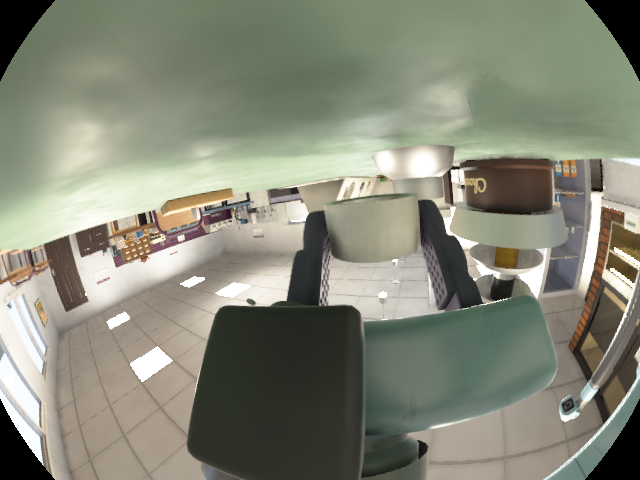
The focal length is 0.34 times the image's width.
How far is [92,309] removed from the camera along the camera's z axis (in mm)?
2972

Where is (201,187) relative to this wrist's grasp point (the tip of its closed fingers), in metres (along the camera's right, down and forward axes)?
(-0.119, -0.039, 0.062)

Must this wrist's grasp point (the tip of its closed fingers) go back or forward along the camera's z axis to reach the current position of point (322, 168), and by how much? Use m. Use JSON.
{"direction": "forward", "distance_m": 0.121}

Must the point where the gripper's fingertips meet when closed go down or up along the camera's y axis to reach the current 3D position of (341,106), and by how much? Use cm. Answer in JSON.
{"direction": "up", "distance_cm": 2.9}

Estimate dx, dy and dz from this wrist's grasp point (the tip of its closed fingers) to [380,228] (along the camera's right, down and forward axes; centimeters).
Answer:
(1.8, 0.6, -3.5)

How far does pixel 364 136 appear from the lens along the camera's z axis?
0.324 feet

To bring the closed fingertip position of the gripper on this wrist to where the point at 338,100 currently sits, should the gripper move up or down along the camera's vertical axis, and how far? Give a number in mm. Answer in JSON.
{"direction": "up", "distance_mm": 27}

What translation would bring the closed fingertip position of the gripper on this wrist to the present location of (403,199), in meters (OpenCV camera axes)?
(0.028, -0.006, -0.036)

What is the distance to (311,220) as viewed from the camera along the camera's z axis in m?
0.109

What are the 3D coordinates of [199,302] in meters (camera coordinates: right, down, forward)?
(-2.405, 1.248, 3.714)

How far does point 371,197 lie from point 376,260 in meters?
0.049

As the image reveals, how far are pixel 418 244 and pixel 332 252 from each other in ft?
0.136

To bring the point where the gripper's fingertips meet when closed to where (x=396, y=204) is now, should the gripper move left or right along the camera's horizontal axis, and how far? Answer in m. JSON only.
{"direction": "right", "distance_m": 0.025}

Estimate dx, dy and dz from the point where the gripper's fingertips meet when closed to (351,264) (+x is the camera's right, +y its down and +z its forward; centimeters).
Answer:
(68.2, 54.5, 452.8)

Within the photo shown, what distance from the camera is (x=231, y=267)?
575.4cm

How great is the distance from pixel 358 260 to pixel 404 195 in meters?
0.045

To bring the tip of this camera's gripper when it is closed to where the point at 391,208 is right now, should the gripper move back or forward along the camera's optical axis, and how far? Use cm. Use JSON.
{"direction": "back", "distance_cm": 3.7}

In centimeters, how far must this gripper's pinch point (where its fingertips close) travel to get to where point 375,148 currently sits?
6.7

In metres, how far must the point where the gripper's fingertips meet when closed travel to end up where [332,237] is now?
0.021

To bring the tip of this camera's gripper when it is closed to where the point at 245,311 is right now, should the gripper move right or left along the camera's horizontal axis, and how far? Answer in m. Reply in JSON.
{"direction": "left", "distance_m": 0.021}
